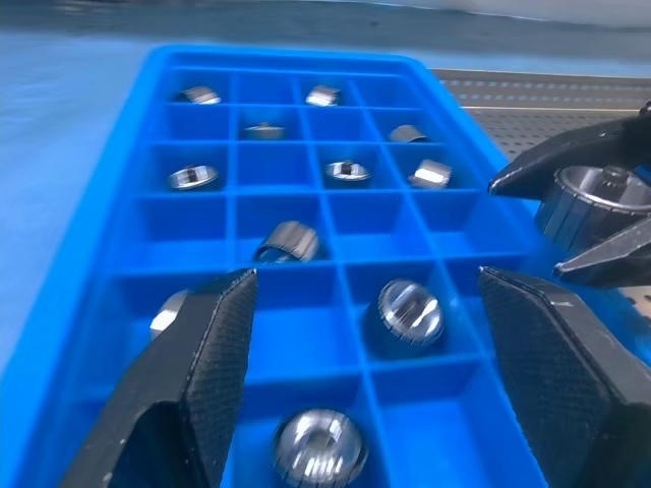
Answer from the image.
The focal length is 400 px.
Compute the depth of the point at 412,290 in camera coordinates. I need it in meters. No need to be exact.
Roughly 0.19m from the viewpoint.
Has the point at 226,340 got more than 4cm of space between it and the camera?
Yep
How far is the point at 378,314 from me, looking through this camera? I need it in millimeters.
Maybe 180mm.
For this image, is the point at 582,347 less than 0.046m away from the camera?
Nope
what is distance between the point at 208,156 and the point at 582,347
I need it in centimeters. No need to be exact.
It comes to 24cm.
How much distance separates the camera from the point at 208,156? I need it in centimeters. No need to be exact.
26cm from the camera.
